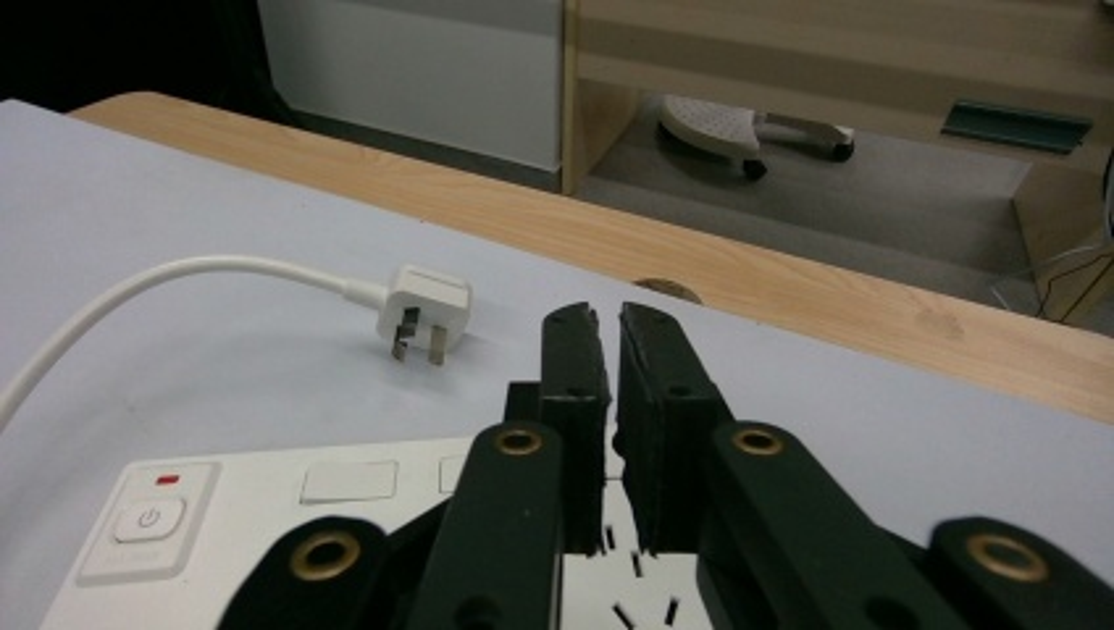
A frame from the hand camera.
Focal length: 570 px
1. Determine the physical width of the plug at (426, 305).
Approx. 1.3 in
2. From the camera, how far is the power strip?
Approx. 6.9 in
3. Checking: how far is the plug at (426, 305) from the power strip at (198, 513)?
Approx. 4.3 in
